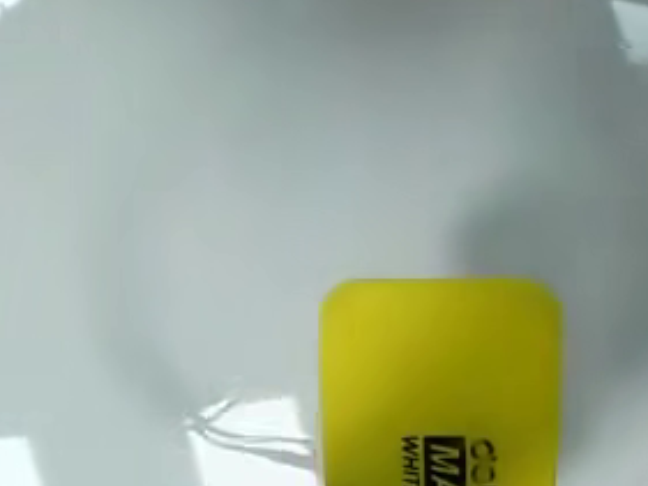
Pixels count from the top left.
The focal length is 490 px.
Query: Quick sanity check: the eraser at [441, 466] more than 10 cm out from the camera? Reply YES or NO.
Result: NO
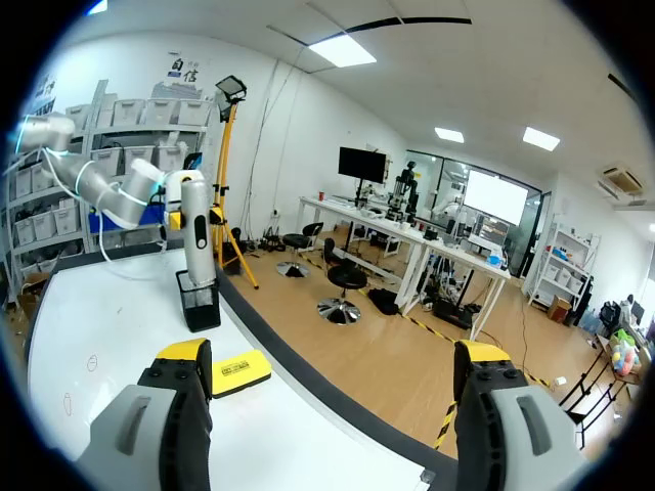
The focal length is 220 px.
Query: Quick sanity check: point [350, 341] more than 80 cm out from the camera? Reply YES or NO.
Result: YES
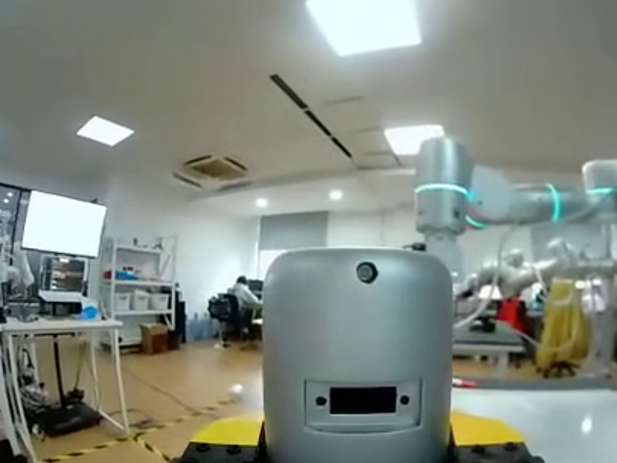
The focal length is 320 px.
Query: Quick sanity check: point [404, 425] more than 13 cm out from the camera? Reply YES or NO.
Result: NO
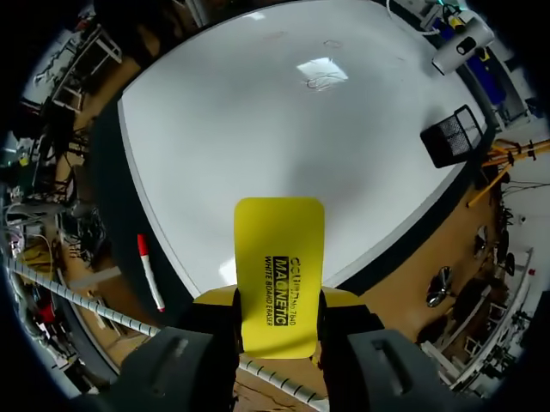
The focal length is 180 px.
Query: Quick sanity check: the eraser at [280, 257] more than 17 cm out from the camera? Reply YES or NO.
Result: NO
